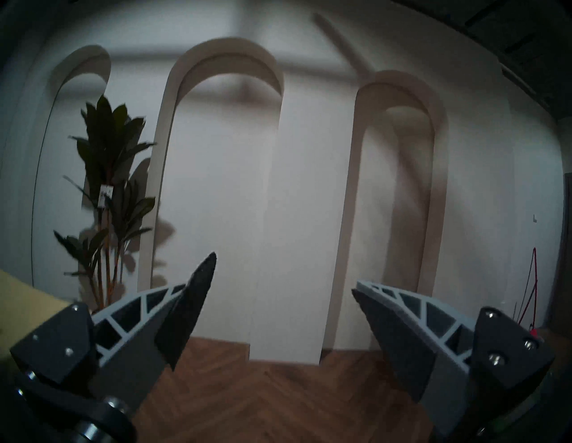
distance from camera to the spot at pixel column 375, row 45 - 1.433 m
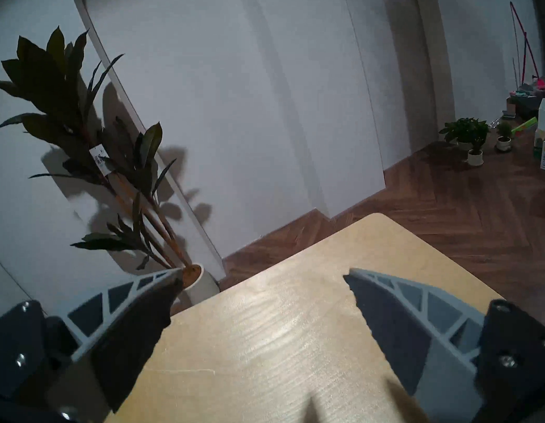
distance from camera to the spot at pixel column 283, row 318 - 0.365 m
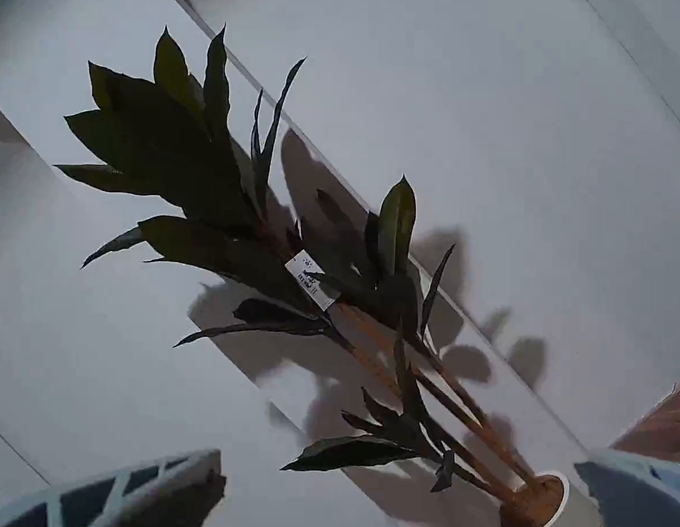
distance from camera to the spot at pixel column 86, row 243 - 1.568 m
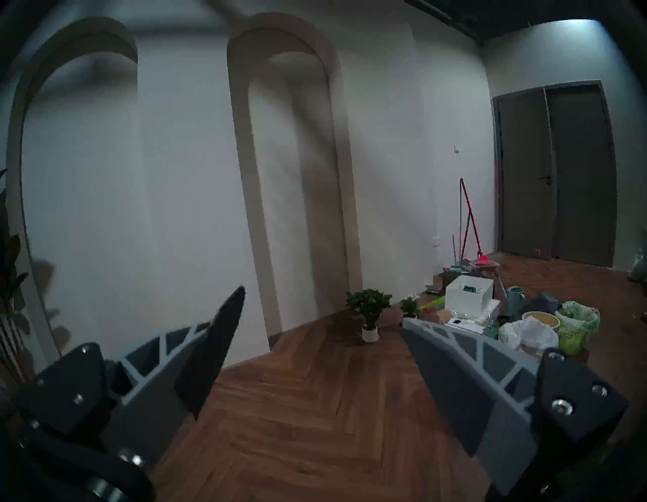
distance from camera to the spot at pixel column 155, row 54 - 1.058 m
